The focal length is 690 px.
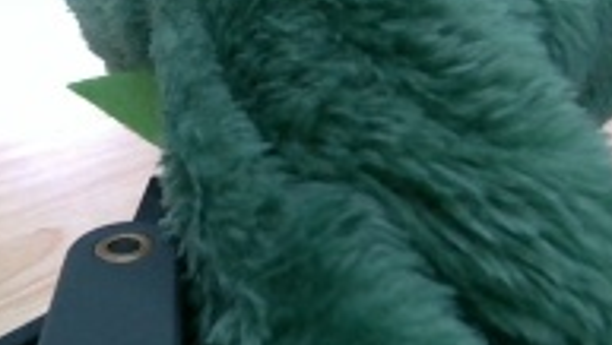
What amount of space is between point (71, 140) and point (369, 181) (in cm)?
25.6

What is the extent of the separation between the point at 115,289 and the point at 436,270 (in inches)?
1.30

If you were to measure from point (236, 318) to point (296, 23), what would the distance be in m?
0.030

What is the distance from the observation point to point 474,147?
0.063 m

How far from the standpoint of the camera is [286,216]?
0.223 ft

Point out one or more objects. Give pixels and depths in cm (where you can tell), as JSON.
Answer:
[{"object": "toy", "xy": [382, 68], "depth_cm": 6.5}, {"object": "small green tag", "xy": [118, 99]}]

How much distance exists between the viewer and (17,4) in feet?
1.156

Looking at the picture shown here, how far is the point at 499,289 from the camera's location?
6.2cm

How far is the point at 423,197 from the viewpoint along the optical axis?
0.209 ft

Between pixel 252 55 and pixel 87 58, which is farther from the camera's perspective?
pixel 87 58

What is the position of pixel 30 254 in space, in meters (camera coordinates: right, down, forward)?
(-0.104, 0.031, 0.259)

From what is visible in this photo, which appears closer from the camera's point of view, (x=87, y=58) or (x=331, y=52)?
(x=331, y=52)

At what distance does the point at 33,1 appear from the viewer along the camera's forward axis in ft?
1.167

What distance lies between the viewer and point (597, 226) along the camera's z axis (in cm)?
6.3

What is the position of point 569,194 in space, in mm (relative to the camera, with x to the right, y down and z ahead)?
(24, 2, 63)

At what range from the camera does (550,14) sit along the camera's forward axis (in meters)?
0.067
